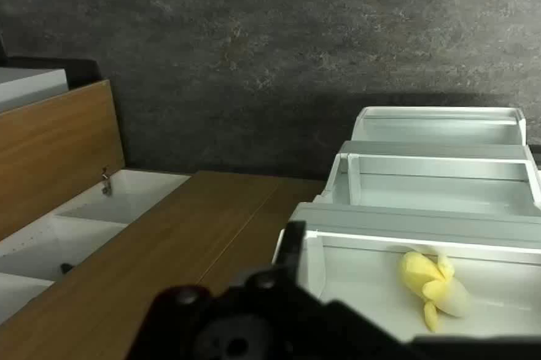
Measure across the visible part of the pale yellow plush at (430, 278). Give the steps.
Real size ~ 10.9 cm
Opposite edges: (416, 251), (450, 314)
Size in pixels = sqrt((450 - 416)**2 + (314 - 251)**2) = 72 px
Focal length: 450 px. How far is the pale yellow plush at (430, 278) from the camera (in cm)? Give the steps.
Depth = focal length * real size / size in pixels = 450 * 10.9 / 72 = 68.1 cm
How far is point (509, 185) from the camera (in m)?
0.989
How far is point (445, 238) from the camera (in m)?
0.620
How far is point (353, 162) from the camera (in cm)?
99.9
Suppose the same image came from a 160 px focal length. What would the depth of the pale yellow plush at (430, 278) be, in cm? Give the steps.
Depth = focal length * real size / size in pixels = 160 * 10.9 / 72 = 24.2 cm
